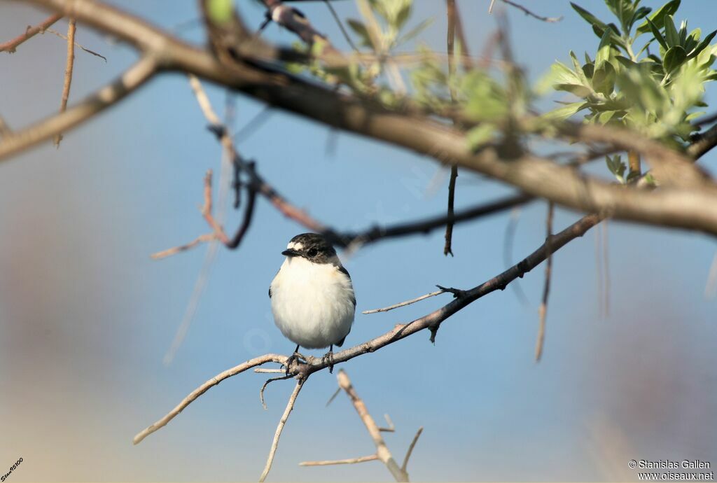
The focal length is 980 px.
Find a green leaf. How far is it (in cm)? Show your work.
Location: (565, 111)
Edges: (544, 117), (587, 103)
Apparent span = √((587 − 544)² + (117 − 103)²) = 45 px
Actual span ≈ 2.6 cm
Distance from the camera = focal length × actual span ÷ apparent span = 980 × 2.6 ÷ 45 = 56.6 cm
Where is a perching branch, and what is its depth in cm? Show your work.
Location: (399, 329)
Edges: (134, 440), (600, 218)
Apparent span = √((600 − 134)² + (440 − 218)²) = 516 px
Actual span ≈ 32.3 cm
Distance from the camera = focal length × actual span ÷ apparent span = 980 × 32.3 ÷ 516 = 61.3 cm
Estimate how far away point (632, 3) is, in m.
0.59
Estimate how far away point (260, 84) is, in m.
0.42
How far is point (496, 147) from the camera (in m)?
0.43
